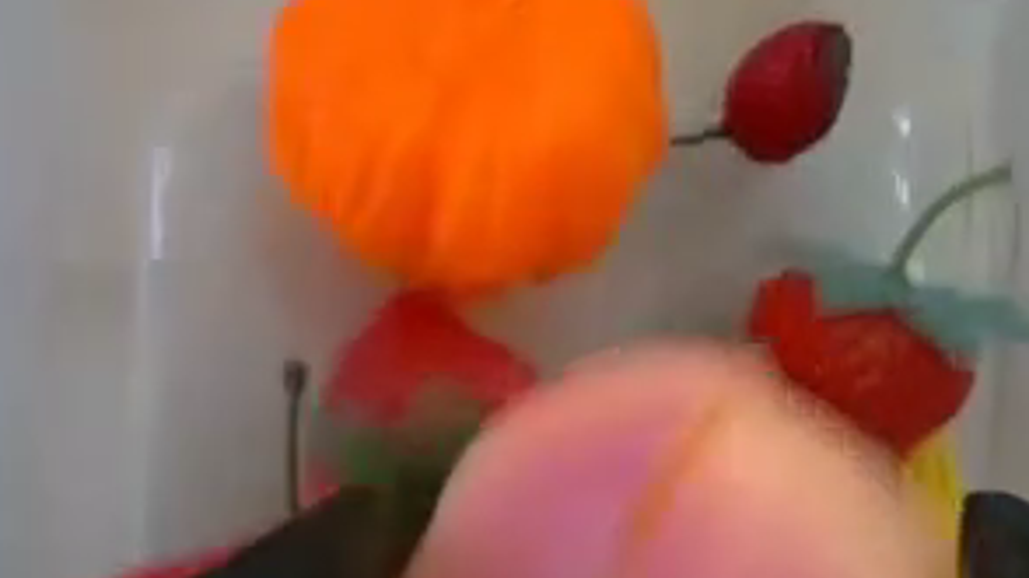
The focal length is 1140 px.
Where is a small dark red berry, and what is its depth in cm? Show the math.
Position in the image: (792, 89)
Edges: (739, 148), (842, 28)
Span in the image = √((842 - 739)² + (148 - 28)²) = 158 px
Actual span ≈ 2.4 cm
Depth = focal length × actual span / span in the image = 1140 × 2.4 / 158 = 17.3 cm
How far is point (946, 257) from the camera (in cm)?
20.9
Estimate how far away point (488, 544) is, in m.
0.10
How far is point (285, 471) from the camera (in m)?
0.15
